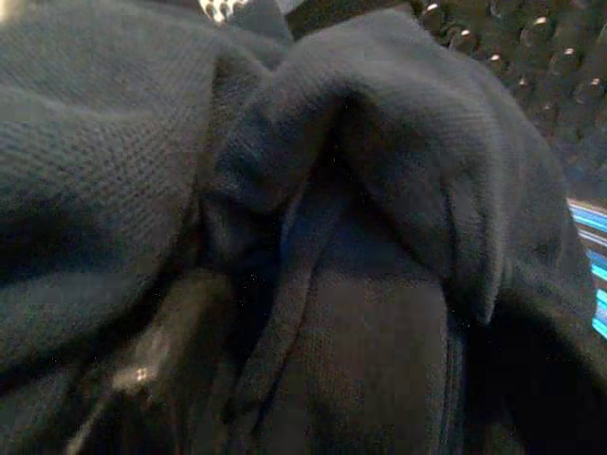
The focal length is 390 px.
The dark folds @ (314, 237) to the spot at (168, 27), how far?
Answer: ~2 inches
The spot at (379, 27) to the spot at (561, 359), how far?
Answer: ~3 inches
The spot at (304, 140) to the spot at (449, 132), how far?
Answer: ~1 inch
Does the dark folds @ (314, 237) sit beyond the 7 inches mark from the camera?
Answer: No
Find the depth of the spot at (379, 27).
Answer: ~3 inches
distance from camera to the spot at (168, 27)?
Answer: ~3 inches
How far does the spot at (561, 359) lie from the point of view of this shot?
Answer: ~3 inches
